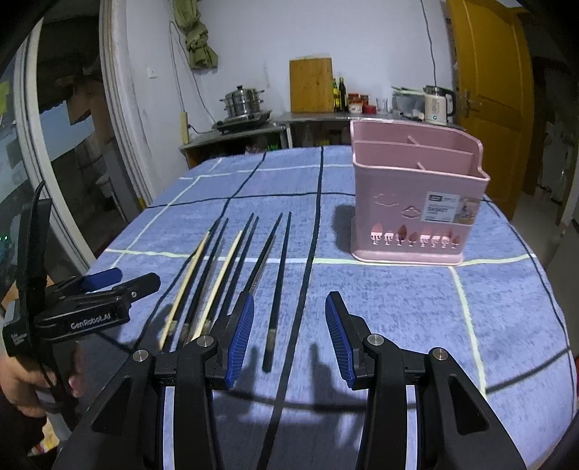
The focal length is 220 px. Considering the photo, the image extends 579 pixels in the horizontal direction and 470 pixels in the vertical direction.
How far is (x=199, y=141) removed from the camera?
1.27 m

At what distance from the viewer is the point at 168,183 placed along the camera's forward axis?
125.1cm

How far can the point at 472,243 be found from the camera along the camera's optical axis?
0.22m

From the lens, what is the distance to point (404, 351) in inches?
2.80

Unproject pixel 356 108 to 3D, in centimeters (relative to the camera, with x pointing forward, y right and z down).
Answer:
(125.0, 46.5, -90.6)

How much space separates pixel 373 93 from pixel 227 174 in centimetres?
139.0

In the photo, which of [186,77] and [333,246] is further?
[186,77]

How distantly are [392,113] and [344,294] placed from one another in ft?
5.13

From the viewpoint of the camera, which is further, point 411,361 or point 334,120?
point 334,120

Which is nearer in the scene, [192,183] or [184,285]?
[184,285]

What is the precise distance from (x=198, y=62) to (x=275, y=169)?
152.8cm

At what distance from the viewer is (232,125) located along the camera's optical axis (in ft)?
3.93

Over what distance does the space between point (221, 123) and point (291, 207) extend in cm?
118.8

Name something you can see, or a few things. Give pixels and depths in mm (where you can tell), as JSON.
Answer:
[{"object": "yellow door", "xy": [489, 90]}, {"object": "pink utensil basket", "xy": [416, 203], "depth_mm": 183}, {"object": "counter", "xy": [318, 119], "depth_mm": 1096}]

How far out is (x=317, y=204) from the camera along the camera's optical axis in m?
0.34

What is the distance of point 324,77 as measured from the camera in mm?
1215

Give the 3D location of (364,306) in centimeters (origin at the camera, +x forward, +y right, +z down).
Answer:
(19.1, 7.1, 5.7)

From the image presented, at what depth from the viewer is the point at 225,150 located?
1413 mm
